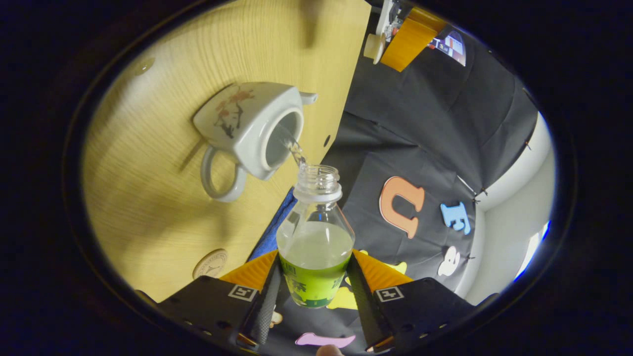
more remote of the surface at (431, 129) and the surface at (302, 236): The surface at (431, 129)
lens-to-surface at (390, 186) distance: 30.8 inches
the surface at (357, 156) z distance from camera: 33.1 inches
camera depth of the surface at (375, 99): 28.4 inches
